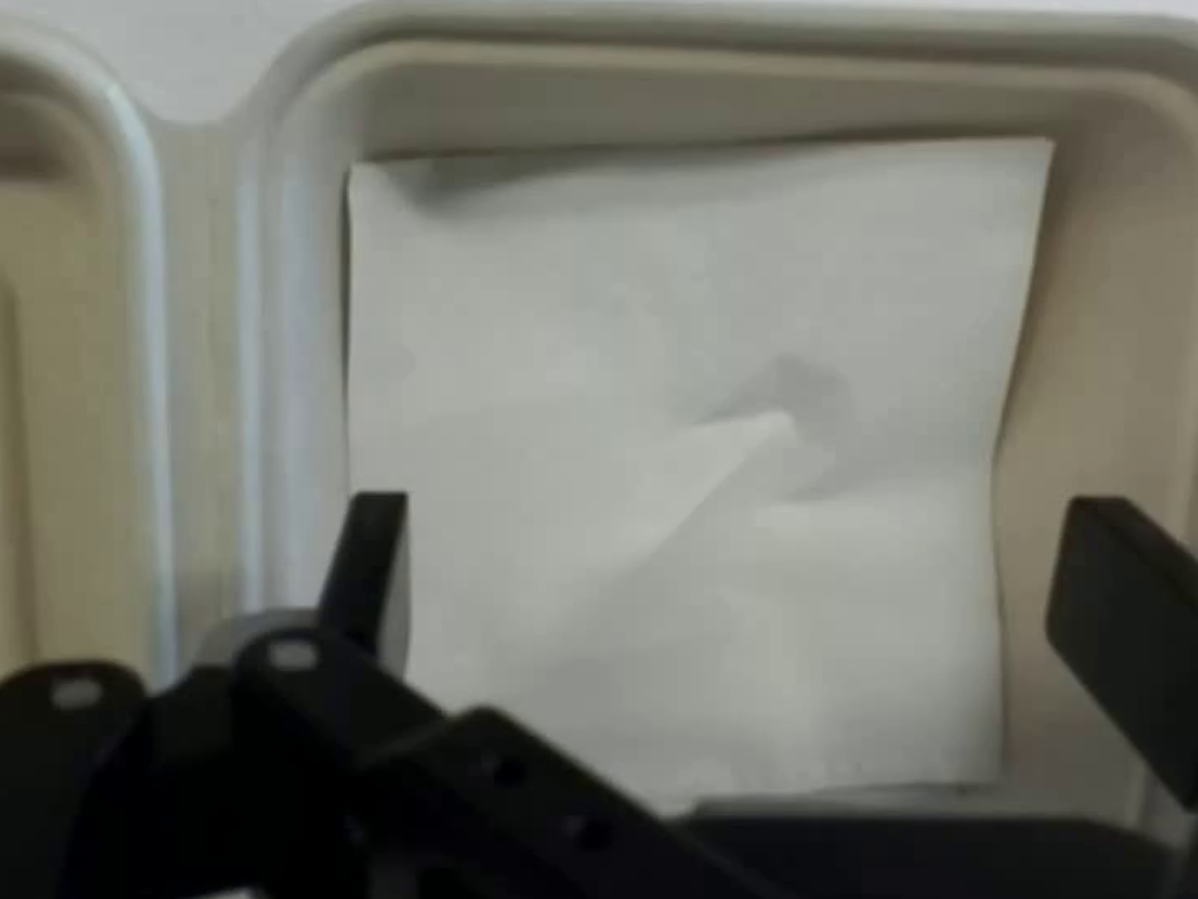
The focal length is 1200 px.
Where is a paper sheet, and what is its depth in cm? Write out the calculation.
Position in the image: (686, 337)
Endpoints: (358, 486), (989, 467)
Span in pixels = sqrt((989 - 358)^2 + (486 - 467)^2) = 631 px
Physical span ≈ 11.3 cm
Distance from the camera = focal length * physical span / span in pixels = 1200 * 11.3 / 631 = 21.5 cm
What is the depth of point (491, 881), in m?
0.08
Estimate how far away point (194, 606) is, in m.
0.18
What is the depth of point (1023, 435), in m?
0.21
